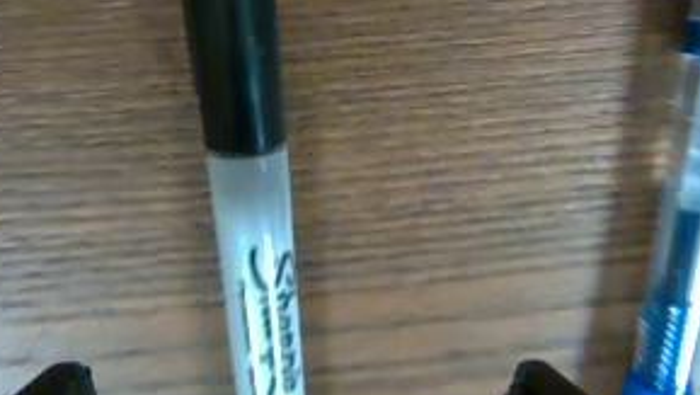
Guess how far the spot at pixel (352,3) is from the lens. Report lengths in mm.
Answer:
About 122 mm.
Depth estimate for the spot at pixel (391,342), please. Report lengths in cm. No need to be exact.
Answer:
I'd say 14 cm.
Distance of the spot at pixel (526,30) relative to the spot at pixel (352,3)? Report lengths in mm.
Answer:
Approximately 28 mm.
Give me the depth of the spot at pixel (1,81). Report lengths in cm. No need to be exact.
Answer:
Estimated at 12 cm.
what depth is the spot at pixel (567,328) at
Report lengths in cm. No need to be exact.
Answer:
I'd say 14 cm.
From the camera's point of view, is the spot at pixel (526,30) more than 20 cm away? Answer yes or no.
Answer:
No.
